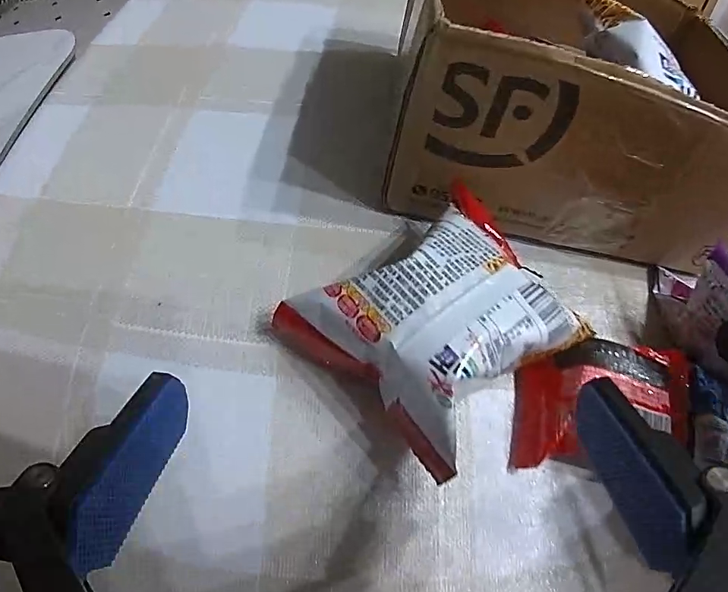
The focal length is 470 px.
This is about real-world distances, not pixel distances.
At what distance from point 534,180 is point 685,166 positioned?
0.265ft

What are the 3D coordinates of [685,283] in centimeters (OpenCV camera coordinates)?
(20.9, -0.4, 25.4)

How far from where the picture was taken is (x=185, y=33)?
32.1 centimetres

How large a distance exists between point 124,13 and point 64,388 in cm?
34.9

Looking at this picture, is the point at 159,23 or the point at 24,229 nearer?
the point at 24,229

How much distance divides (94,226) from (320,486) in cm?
17.8

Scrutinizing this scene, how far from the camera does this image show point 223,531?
0.543 feet

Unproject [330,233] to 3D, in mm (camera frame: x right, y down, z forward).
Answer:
(-17, -32, 241)

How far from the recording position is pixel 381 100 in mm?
301

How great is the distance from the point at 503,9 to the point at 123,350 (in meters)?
0.336

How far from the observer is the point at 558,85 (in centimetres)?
16.3

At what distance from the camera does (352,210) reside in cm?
25.0

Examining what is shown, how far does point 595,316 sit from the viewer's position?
235 millimetres

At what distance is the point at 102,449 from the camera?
3.00 inches

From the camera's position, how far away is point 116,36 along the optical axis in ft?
1.031

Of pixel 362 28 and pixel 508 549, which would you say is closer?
pixel 508 549

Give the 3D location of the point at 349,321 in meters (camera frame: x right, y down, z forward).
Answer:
(-0.005, 0.009, 0.170)

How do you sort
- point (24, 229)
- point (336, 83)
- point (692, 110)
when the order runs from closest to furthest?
point (692, 110) < point (24, 229) < point (336, 83)

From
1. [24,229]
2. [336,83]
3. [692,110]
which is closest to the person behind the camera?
[692,110]

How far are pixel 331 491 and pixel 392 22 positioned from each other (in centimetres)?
36.5

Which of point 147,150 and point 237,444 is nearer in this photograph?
point 237,444

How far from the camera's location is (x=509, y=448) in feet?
0.644

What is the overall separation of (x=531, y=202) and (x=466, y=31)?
3.99 inches
